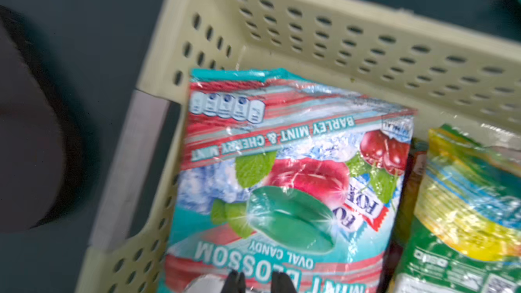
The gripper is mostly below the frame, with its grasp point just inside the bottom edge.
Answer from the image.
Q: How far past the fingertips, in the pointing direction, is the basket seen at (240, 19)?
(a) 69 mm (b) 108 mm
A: (b)
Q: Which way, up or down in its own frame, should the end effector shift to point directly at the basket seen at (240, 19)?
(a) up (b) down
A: (a)
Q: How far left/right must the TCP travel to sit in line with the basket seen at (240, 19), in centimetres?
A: 1.1 cm left
